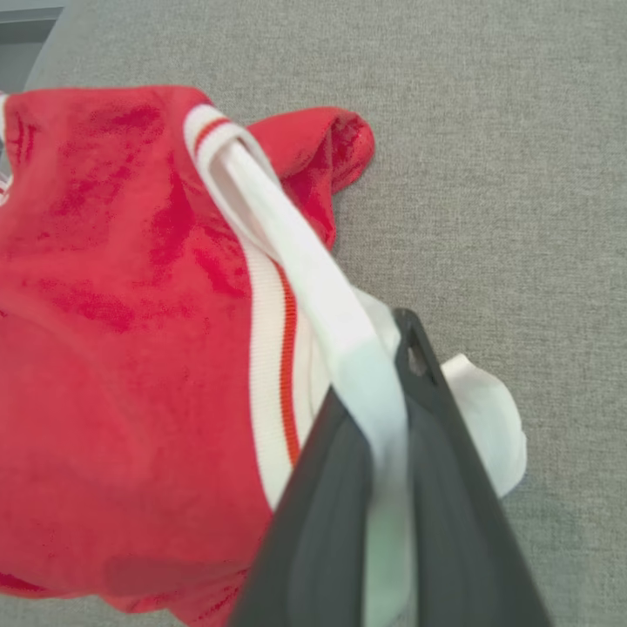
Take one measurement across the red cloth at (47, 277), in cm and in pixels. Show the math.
Real size ≈ 17.5 cm
Opposite edges: (31, 92), (77, 595)
Apparent size = √((77 - 31)² + (595 - 92)²) = 505 px
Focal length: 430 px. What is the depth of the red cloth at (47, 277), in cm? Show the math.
Depth = focal length · real size / apparent size = 430 · 17.5 / 505 = 14.9 cm
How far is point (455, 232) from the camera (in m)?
0.18
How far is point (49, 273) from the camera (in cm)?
14.8
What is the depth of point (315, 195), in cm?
16.8
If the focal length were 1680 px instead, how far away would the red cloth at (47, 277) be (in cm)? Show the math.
Depth = focal length · real size / apparent size = 1680 · 17.5 / 505 = 58.2 cm
